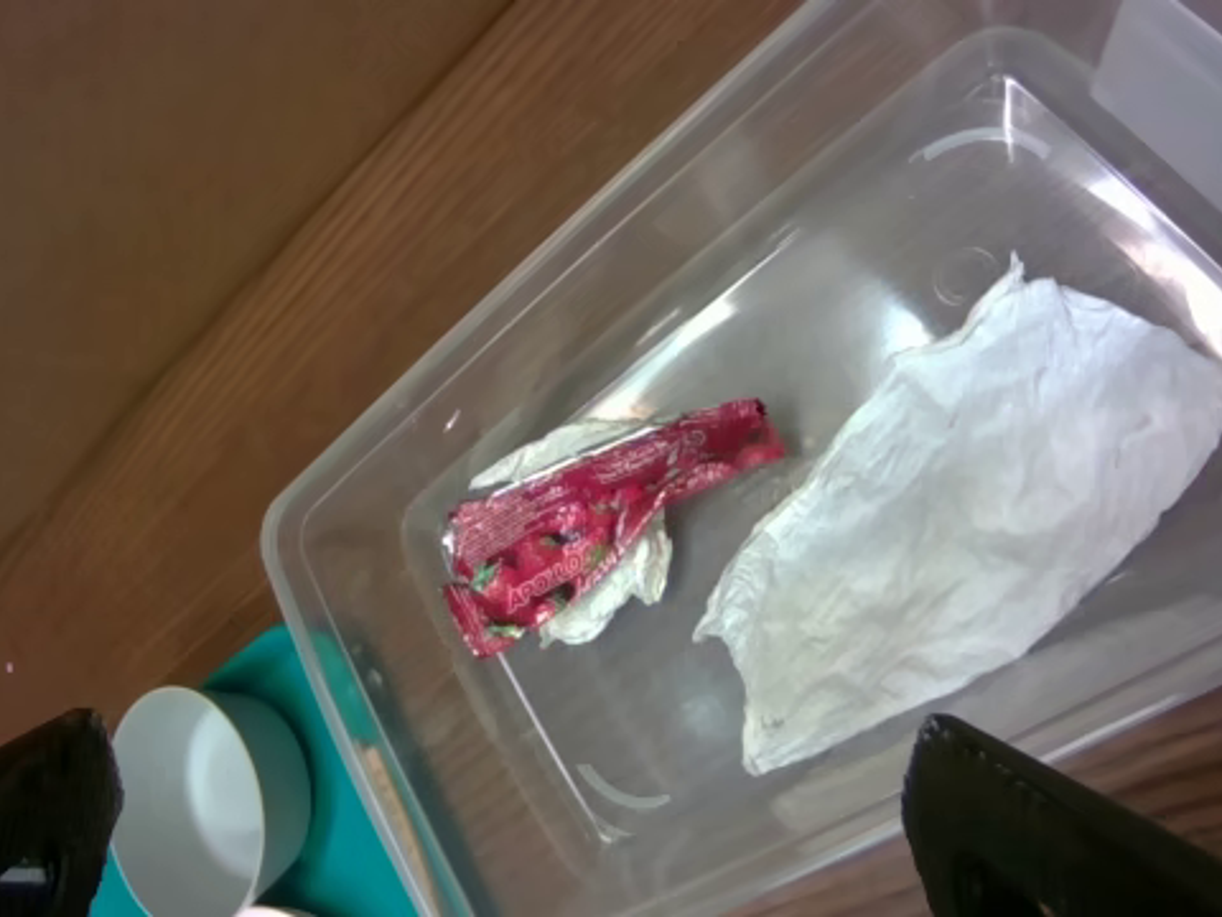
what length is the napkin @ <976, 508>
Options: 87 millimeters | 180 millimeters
180 millimeters
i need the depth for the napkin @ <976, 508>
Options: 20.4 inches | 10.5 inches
10.5 inches
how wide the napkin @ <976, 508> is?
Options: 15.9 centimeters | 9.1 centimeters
9.1 centimeters
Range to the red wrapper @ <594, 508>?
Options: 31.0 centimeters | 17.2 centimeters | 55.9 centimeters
31.0 centimeters
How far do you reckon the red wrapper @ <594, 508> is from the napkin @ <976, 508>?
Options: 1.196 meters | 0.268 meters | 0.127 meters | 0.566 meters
0.127 meters
